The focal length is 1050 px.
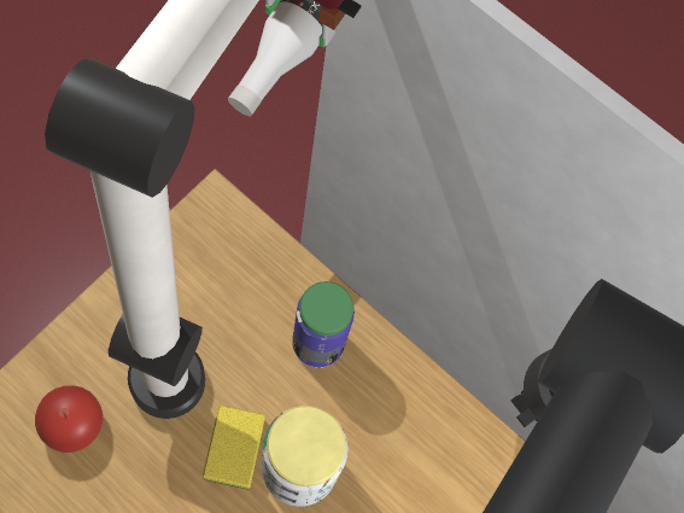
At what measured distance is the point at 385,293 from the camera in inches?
76.39

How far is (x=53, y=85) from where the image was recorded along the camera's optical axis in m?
2.299

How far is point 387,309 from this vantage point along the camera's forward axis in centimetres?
199.5

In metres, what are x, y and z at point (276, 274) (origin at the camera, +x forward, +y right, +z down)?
(1.300, -0.081, 0.023)

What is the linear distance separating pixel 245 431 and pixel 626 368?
52.5 cm

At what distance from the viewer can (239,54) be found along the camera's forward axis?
2.365 m

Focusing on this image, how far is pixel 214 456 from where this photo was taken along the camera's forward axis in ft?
3.909

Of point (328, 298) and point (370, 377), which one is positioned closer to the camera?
point (328, 298)

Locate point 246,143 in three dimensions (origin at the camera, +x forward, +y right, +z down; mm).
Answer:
(2290, -209, -249)

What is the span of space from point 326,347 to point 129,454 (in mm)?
265

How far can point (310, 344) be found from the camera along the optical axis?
117.5 centimetres

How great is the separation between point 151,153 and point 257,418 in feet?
2.025

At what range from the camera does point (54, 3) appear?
2.372 meters

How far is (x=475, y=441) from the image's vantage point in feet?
4.098

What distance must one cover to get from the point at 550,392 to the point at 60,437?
1.769 feet
